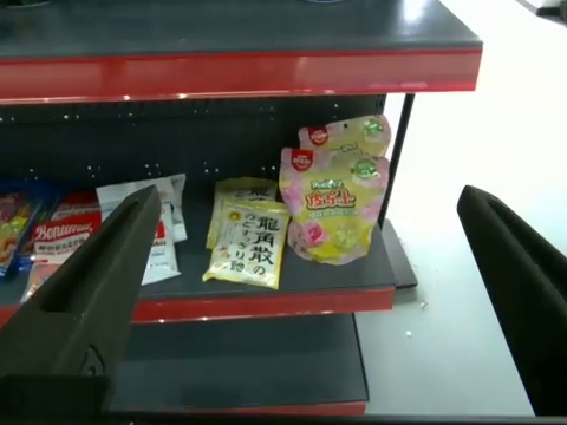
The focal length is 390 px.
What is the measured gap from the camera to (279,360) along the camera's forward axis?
3.264 feet

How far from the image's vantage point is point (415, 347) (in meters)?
1.165

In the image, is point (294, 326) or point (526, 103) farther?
point (526, 103)

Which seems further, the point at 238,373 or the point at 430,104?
the point at 430,104

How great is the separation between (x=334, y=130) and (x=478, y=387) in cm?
88.7

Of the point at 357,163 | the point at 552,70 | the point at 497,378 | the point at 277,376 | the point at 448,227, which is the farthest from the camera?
the point at 552,70

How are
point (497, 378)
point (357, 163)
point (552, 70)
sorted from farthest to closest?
point (552, 70) > point (497, 378) > point (357, 163)

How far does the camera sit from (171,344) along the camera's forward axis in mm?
1017

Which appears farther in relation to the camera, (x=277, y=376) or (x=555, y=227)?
(x=555, y=227)

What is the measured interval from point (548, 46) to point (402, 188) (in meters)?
1.692

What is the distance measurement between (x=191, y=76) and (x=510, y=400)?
1194 millimetres

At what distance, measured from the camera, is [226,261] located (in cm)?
68.4

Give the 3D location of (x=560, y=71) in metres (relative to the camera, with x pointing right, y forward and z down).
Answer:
(1.590, 2.253, -0.812)

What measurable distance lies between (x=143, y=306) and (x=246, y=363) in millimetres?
426

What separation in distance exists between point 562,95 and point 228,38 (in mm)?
2370

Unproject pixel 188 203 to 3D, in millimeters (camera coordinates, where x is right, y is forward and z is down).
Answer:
(-198, 819, -19)

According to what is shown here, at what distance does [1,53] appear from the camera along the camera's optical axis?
0.359 metres

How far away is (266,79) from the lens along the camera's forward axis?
14.50 inches

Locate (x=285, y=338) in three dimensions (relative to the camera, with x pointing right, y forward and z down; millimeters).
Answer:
(7, 1031, 332)

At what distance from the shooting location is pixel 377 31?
1.284ft

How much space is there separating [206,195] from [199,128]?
144 millimetres

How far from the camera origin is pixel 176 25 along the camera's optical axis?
41.4 centimetres

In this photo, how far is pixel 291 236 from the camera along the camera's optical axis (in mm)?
720
